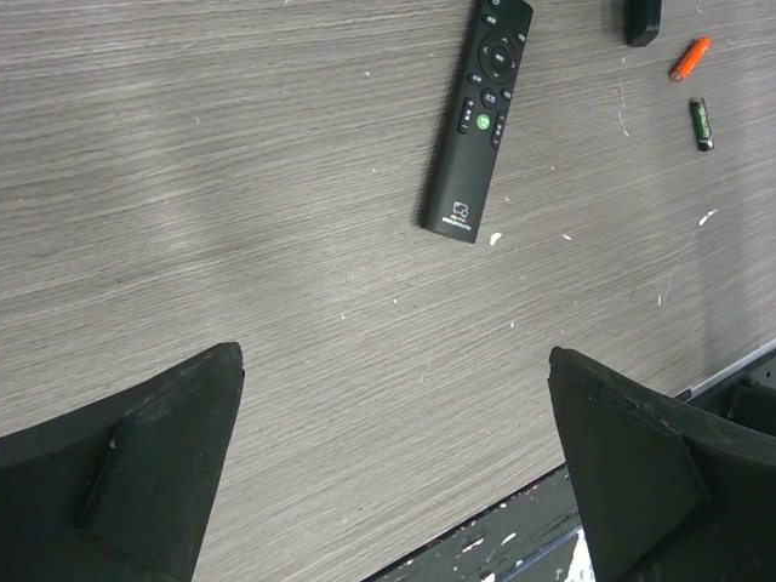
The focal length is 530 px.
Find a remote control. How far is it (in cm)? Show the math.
Location: (473, 120)
Endpoints: (447, 109), (505, 124)
Span in pixels = √((505 - 447)² + (124 - 109)²) = 60 px
Real span ≈ 3.8 cm
Distance from the camera = focal length × real span / span in pixels = 530 × 3.8 / 60 = 33.6 cm
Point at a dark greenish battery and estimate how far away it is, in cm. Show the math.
Location: (705, 140)
Endpoints: (696, 98), (707, 150)
Span in pixels = √((707 - 696)² + (150 - 98)²) = 53 px
Real span ≈ 4.3 cm
Distance from the camera = focal length × real span / span in pixels = 530 × 4.3 / 53 = 43.0 cm
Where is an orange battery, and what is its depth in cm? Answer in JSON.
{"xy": [701, 43], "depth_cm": 40.8}
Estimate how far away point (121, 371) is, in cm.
25.4
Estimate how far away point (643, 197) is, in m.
0.413
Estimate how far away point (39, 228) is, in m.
0.230
